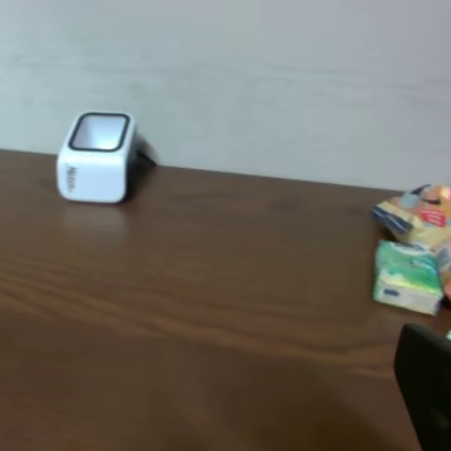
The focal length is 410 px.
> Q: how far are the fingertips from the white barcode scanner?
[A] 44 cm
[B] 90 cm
[A]
